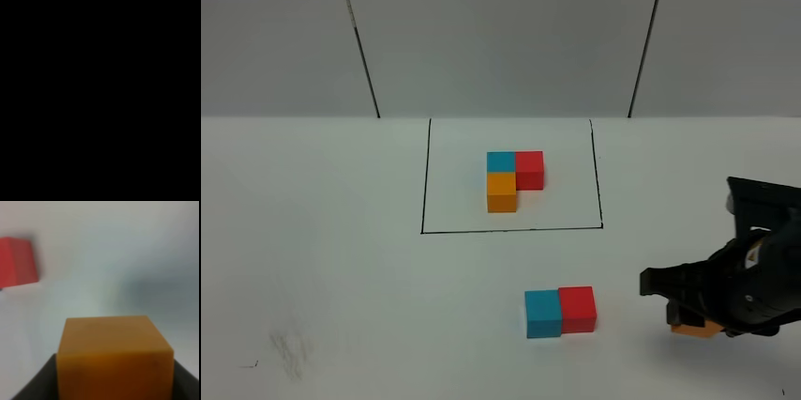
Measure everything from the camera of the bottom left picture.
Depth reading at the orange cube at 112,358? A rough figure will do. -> ~106 millimeters.
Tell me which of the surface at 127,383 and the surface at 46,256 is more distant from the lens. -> The surface at 46,256.
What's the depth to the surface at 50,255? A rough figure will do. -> ~240 millimeters.
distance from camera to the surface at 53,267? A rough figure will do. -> ~241 millimeters.
